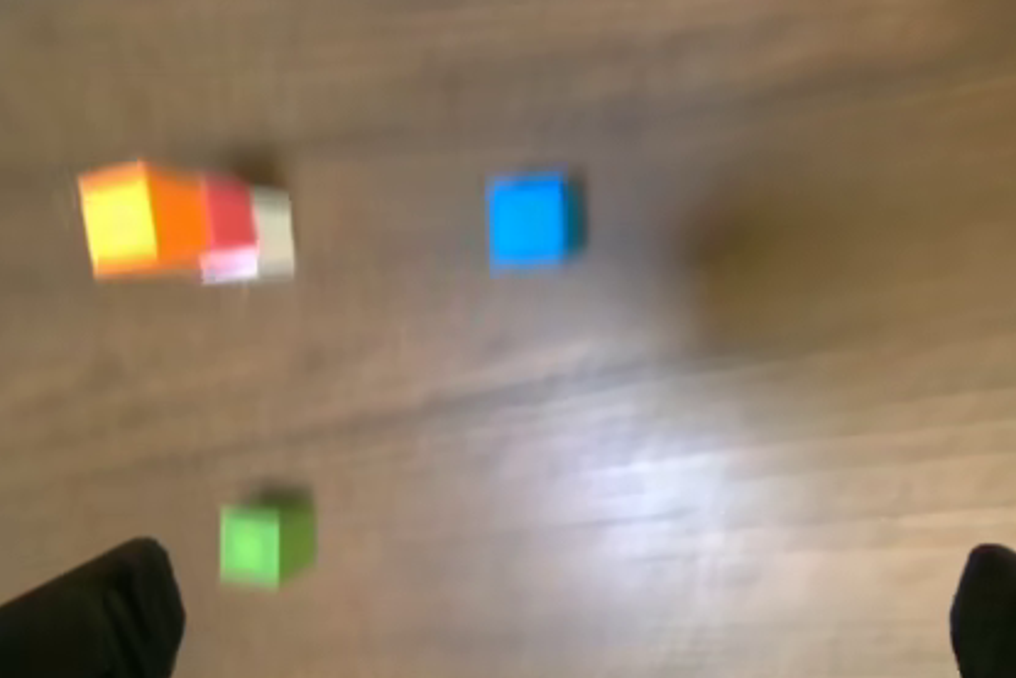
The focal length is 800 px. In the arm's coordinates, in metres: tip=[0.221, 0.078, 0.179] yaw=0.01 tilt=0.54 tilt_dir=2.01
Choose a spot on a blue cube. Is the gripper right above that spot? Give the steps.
Blue cube: pixel (532, 219)
Spot straight below the gripper: (699, 419)
Gap right in the picture ≈ -0.055 m
Gap up in the picture ≈ 0.069 m
Picture right, in the arm's axes = (cos(yaw), sin(yaw)) = (cos(0.01), sin(0.01)) = (1.000, 0.010)
Picture up, in the arm's axes = (-sin(yaw), cos(yaw)) = (-0.010, 1.000)
Move = gap right × picture right + gap up × picture up = -0.055 × (1.000, 0.010) + 0.069 × (-0.010, 1.000) = (-0.056, 0.068) m
Goal = tip + move = (0.221, 0.078) + (-0.056, 0.068) = (0.165, 0.146) m
Length of the move = √((-0.056)² + 0.068²) = 0.088 m
Lined up (within 0.02 m)? 0.088 ≥ 0.02, so no
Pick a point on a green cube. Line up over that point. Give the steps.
Green cube: pixel (268, 542)
Spot straight below the gripper: (699, 419)
Gap right in the picture ≈ -0.160 m
Gap up in the picture ≈ -0.053 m
Picture right, in the arm's axes = (cos(yaw), sin(yaw)) = (cos(0.01), sin(0.01)) = (1.000, 0.010)
Picture up, in the arm's axes = (-sin(yaw), cos(yaw)) = (-0.010, 1.000)
Move = gap right × picture right + gap up × picture up = -0.160 × (1.000, 0.010) + (-0.053) × (-0.010, 1.000) = (-0.159, -0.055) m
Goal = tip + move = (0.221, 0.078) + (-0.159, -0.055) = (0.062, 0.023) m
Length of the move = √((-0.159)² + (-0.055)²) = 0.168 m
Already lined up (within 0.02 m)? 0.168 ≥ 0.02, so no
